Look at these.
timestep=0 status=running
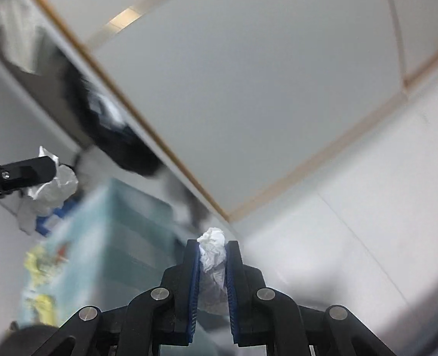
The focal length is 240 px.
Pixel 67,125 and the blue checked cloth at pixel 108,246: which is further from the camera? pixel 67,125
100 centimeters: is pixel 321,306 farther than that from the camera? No
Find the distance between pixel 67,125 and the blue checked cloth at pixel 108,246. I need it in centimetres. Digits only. 256.0
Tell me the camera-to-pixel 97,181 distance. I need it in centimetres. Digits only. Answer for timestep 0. 169.3
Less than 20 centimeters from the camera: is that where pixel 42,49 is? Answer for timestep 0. No
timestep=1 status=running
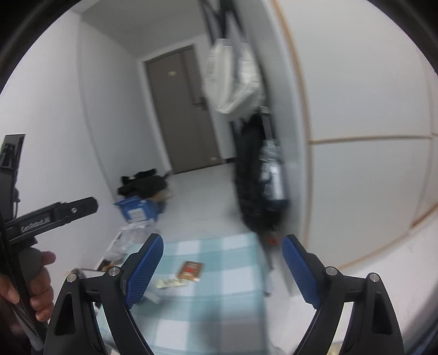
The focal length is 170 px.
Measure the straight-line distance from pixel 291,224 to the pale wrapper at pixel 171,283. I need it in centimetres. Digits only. 40.7
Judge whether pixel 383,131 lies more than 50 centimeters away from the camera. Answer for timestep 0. Yes
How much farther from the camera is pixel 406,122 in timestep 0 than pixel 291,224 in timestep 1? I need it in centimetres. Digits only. 17.8
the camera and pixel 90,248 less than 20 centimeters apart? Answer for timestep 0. No
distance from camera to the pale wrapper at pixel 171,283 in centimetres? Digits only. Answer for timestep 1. 38.1
